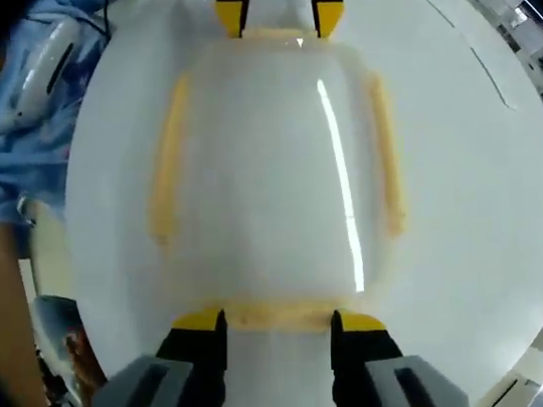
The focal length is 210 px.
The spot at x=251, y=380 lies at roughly 0.107 metres from the camera.
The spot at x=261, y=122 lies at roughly 0.131 metres from the camera.
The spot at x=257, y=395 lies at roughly 0.104 metres from the camera.
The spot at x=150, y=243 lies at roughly 0.122 metres from the camera.
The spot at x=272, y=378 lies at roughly 0.107 metres from the camera.
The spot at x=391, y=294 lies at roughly 0.112 metres from the camera.
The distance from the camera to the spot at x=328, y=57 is 0.140 metres.
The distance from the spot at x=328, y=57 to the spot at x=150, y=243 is 0.194 metres.
